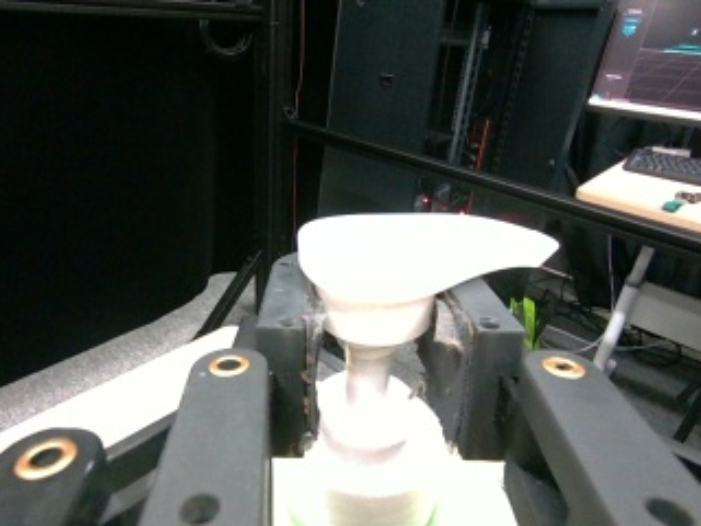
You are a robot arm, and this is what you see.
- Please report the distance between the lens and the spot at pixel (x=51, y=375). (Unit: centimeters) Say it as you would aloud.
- one hundred thirty-one centimetres
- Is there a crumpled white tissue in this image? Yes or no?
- no
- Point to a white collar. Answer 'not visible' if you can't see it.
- (x=369, y=329)
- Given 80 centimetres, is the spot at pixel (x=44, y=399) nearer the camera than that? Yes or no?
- no
